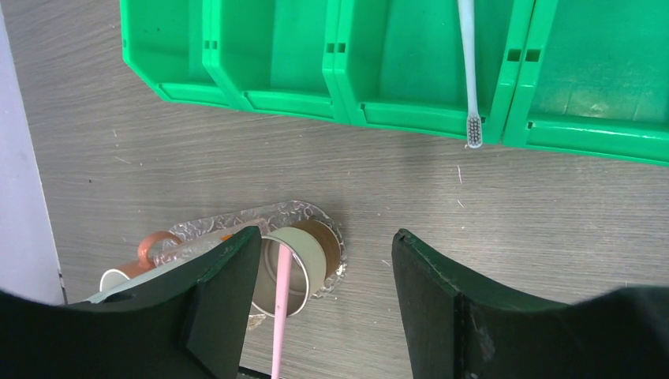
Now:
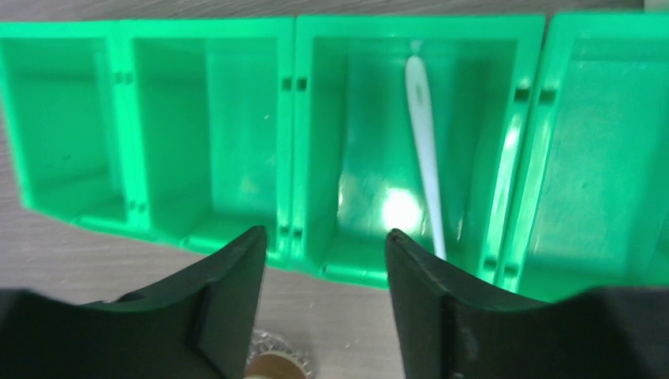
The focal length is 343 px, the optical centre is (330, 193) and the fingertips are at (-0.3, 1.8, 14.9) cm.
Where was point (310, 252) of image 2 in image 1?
[351, 80]
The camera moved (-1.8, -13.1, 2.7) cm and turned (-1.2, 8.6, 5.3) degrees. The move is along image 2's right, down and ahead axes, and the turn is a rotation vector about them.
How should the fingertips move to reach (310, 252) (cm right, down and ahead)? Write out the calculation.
Match in image 1: (351, 80)
Lens distortion: small
Corrected for the turn = (351, 80) rotated by (1.2, -8.6, -5.3) degrees = (288, 72)
Parallax in y = 72 - 252 = -180 px
Pixels from centre = 72 - 193 = -121 px
Depth = (focal length × move down - pixels from centre × move ahead) / parallax = (343 × (-13.1) - (-121) × 2.7) / (-180) = (-4493.3 - (-326.7)) / (-180) = -4166.6 / (-180) = 23.1 cm
Right of the camera = (x - centre x) × depth / focal length = (310 - 330) × 23.1 / 343 = -1.3 cm
Down from the camera = (y - centre y) × depth / focal length = (252 - 193) × 23.1 / 343 = 4.0 cm
From the fingertips = (right, down, depth) - fingertips = (-1.3, 4.0, 23.1) - (-0.3, 1.8, 14.9) = (-1.0, 2.2, 8.2) cm
If I closed now, would that point be between the fingertips? no
